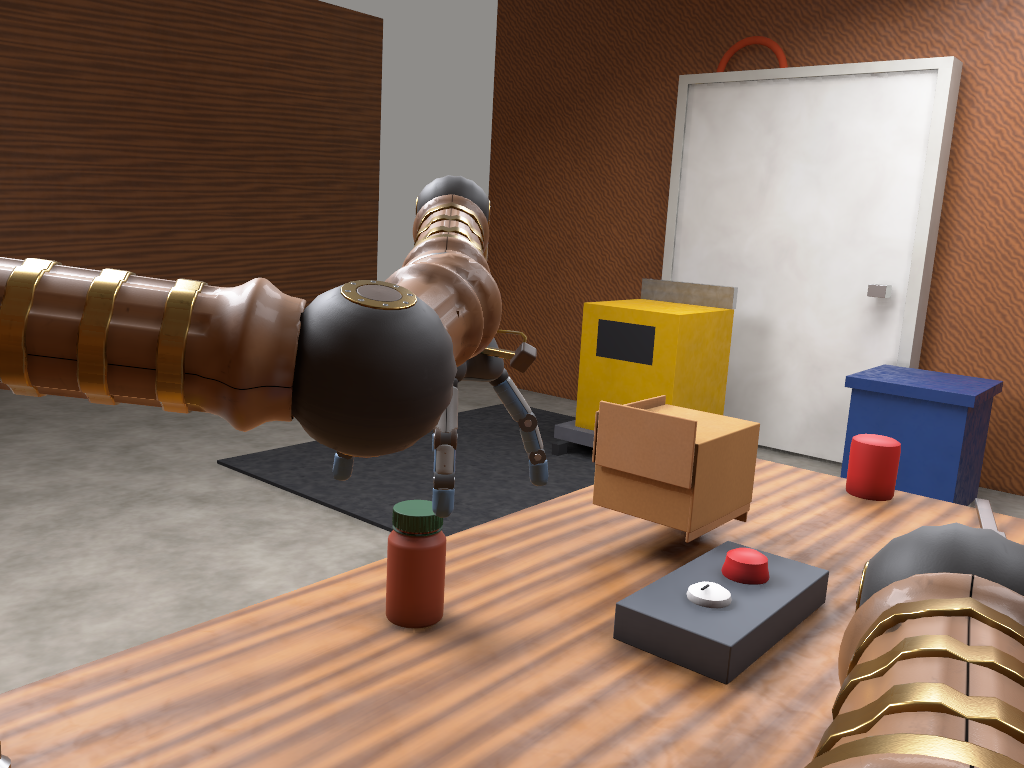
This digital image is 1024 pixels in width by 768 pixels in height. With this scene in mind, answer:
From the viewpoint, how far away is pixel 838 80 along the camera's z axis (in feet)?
16.475

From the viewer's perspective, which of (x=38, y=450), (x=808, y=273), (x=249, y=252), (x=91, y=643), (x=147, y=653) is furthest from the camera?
(x=249, y=252)

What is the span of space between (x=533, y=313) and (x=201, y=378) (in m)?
6.473

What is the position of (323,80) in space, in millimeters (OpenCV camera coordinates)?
(-1726, -2779, 7866)

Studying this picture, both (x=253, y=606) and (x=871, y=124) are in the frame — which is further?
(x=871, y=124)

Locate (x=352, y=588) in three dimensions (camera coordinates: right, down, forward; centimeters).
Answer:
(-22.5, 28.8, 121.1)

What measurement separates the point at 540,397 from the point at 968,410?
328.5 centimetres

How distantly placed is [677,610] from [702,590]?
0.147 feet

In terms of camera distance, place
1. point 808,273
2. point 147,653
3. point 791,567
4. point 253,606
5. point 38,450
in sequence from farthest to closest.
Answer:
point 808,273 → point 38,450 → point 791,567 → point 253,606 → point 147,653

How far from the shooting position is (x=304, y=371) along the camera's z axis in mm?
494

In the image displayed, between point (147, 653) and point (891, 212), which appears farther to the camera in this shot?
point (891, 212)

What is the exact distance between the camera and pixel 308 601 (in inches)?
45.81

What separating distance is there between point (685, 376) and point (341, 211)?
15.261 ft

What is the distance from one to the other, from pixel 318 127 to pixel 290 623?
7.463 meters

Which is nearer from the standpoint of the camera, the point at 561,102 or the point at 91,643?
the point at 91,643

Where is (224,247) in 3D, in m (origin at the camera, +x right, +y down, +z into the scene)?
(-2.466, -1.171, 7.369)

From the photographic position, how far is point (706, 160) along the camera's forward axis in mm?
5604

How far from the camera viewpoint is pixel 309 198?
7957 mm

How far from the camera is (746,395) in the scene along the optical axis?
5607 mm

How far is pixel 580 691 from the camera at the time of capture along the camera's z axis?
97.8 centimetres

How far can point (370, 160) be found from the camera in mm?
8434

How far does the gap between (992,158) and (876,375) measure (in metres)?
1.403

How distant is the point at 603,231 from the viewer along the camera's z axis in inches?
252.67
